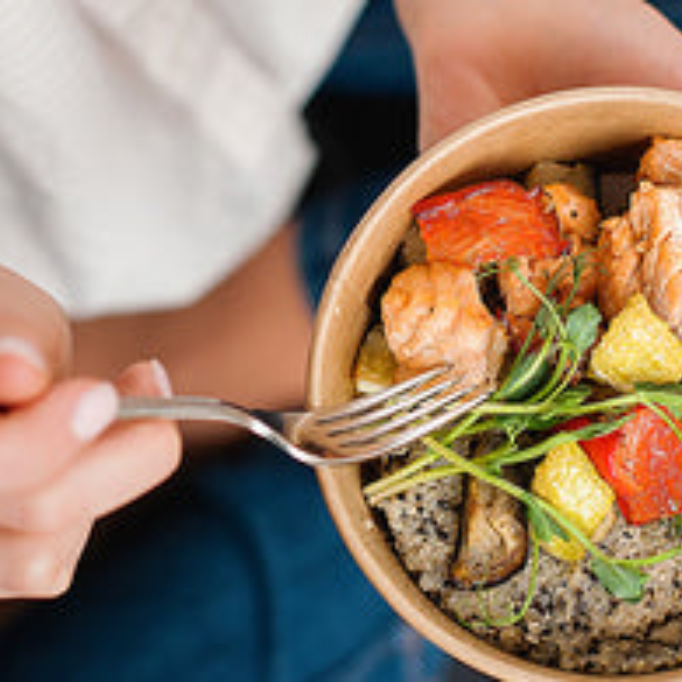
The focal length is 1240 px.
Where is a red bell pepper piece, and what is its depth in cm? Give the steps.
Location: (487, 225)
Opposite edges: (417, 222), (557, 225)
Size in the image = √((557 - 417)² + (225 - 222)²) = 140 px
Real size ≈ 3.5 cm
Depth = focal length × real size / size in the image = 1240 × 3.5 / 140 = 31.0 cm
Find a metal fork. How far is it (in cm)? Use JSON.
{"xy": [267, 424], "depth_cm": 29.1}
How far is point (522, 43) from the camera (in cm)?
35.5
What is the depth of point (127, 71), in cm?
40.9
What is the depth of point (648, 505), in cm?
30.4
